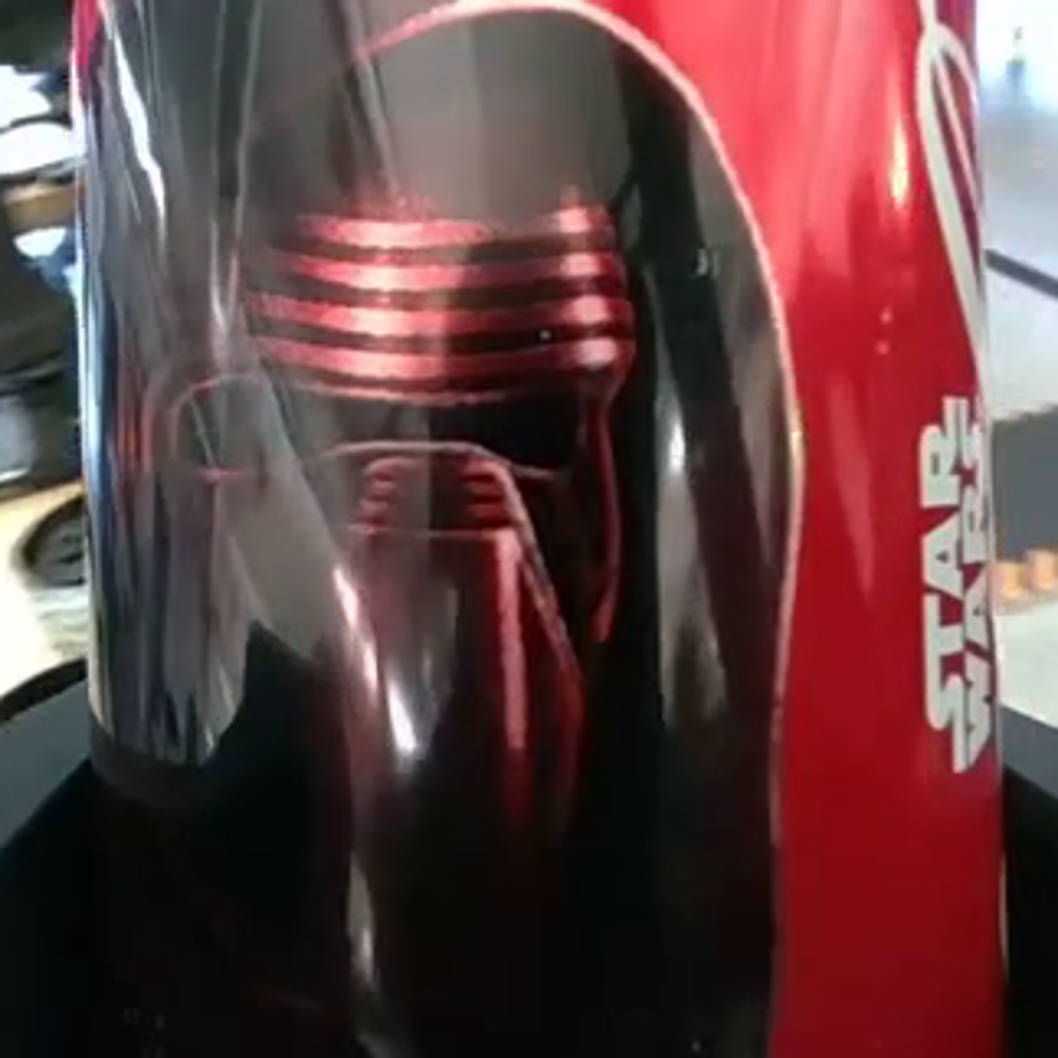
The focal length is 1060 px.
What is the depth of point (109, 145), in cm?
7.3
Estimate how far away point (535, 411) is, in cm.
6.5
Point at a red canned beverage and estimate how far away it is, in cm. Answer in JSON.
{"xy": [538, 289], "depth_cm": 6.5}
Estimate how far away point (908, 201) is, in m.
0.067
